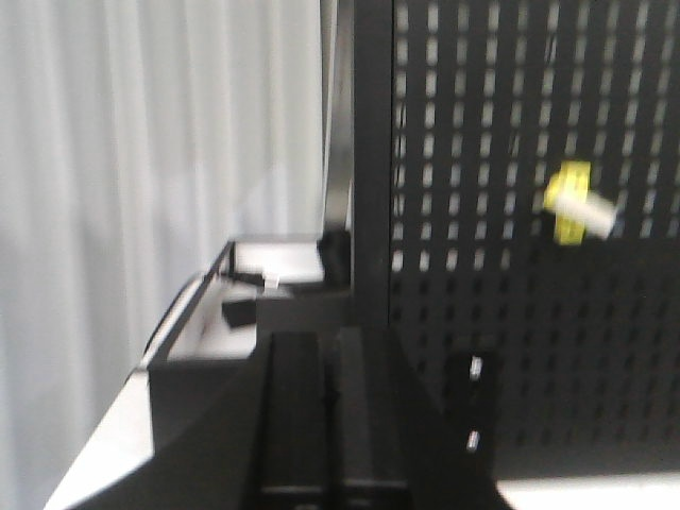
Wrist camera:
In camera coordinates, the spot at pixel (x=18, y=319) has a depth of 105.1 centimeters.
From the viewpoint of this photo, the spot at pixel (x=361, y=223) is 29.7 centimeters away.
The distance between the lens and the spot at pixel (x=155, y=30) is 97.5 centimeters.
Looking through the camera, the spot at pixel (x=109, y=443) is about 38.0 centimeters away.
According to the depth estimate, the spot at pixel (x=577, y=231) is 29.4 centimeters from the camera.
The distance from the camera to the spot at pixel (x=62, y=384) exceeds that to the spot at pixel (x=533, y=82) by 78.2 centimeters.
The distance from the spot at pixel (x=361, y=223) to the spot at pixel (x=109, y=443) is 25.0 centimeters.
